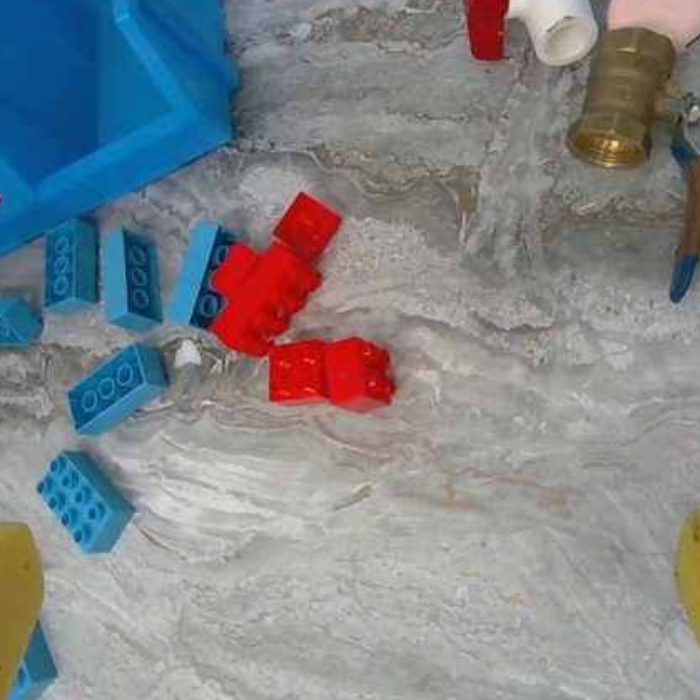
Query: From the camera's view, is the claim 'the fitting is not left of the blue bricks' mistaken?
Result: No.
Query: If the blue bricks got shoved away from the fitting, would it move to the right from the camera's view?
Result: No.
Query: Suppose the image is rotated 180 degrees. Which of the blue bricks or the fitting would end up nearer the bottom edge?
Result: The fitting.
